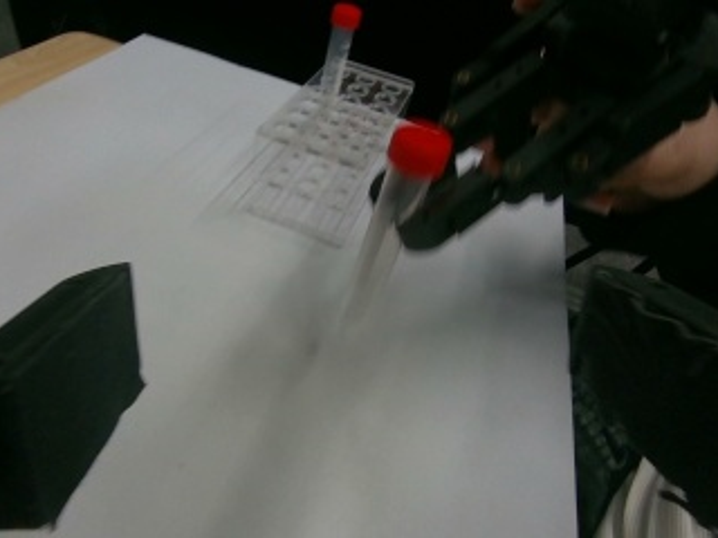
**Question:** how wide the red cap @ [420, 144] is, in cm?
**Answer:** 2 centimeters

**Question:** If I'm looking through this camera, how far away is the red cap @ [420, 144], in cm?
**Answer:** 17 centimeters

